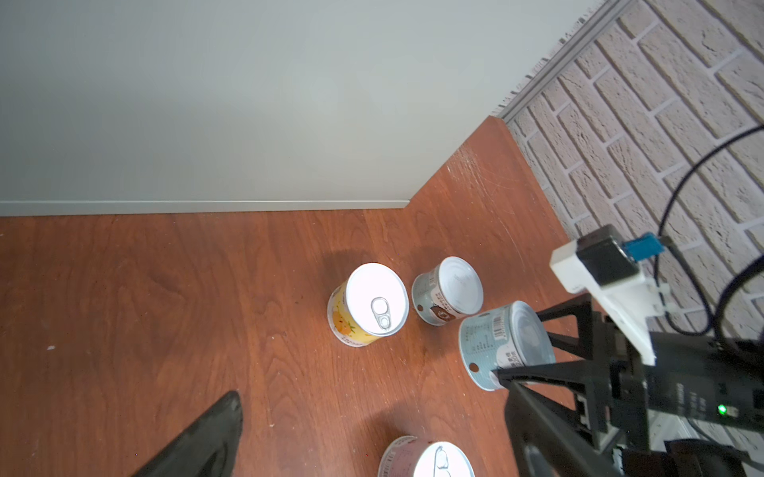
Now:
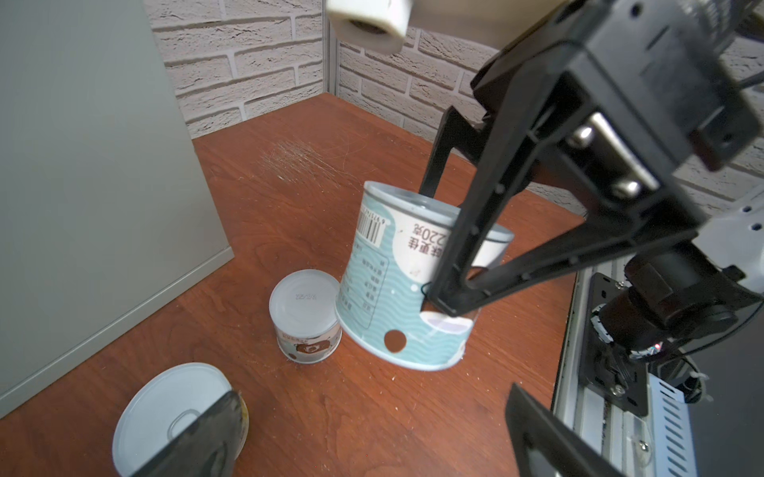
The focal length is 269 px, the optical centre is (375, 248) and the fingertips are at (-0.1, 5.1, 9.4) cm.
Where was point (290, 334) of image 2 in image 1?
[446, 298]
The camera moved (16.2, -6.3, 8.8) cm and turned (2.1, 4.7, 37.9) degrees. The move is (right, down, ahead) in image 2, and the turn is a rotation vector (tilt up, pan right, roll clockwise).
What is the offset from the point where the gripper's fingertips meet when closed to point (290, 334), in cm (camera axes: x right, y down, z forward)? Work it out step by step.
Same point in image 1: (446, 298)
Lens distortion: small
Without the rotation = (446, 298) rotated by (-2.1, -4.7, -37.9) degrees = (443, 260)
Parallax in x = 443 - 290 = 153 px
Pixels from centre = 443 - 375 = 68 px
Depth = (focal length * move right - pixels from centre * move ahead) / parallax = (269 * 16.2 - 68 * 8.8) / 153 = (4357.8 - 598.4) / 153 = 3759.4 / 153 = 24.6 cm
Right of the camera ~ -7.7 cm
Down from the camera ~ 7.4 cm
Offset = (right, down, depth) - fingertips = (-7.7, 7.4, 24.6) - (-0.1, 5.1, 9.4) = (-7.6, 2.3, 15.2) cm
Between the fingers? no
